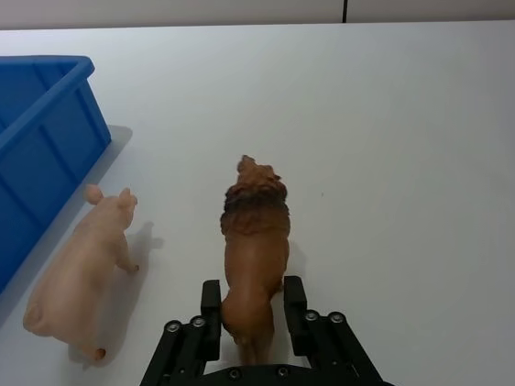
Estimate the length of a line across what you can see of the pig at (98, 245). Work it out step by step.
Physical span ≈ 8.6 cm
Edge pixels: (61, 340), (119, 193)
Apparent span = √((119 - 61)² + (340 - 193)²) = 158 px
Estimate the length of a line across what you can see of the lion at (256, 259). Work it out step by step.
Physical span ≈ 2.9 cm
Edge pixels: (224, 259), (287, 259)
Apparent span = 287 - 224 = 63 px
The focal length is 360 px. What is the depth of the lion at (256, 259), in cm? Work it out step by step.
Distance = focal length × physical span / apparent span = 360 × 2.9 / 63 = 16.6 cm
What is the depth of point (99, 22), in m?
0.517
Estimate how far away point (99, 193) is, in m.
0.214
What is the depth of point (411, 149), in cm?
27.3
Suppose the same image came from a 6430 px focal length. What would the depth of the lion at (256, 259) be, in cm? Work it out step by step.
Distance = focal length × physical span / apparent span = 6430 × 2.9 / 63 = 296.0 cm
